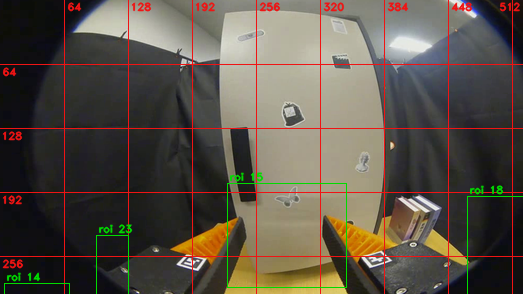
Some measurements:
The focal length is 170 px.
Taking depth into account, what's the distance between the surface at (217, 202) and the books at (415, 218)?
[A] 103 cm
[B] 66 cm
[A]
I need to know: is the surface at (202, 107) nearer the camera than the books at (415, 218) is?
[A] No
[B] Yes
[A]
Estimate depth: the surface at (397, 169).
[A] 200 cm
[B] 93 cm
[B]
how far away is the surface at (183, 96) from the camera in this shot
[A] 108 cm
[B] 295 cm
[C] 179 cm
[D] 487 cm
[A]
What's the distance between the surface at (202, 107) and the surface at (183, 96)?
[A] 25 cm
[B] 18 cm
[B]
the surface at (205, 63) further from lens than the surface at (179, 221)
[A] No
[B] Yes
[B]
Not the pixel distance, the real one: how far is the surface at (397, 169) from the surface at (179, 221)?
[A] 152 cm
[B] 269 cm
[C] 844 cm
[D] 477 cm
[A]
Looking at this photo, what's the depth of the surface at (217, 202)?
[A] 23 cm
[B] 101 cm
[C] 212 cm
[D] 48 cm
[B]
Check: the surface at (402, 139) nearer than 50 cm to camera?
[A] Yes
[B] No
[B]
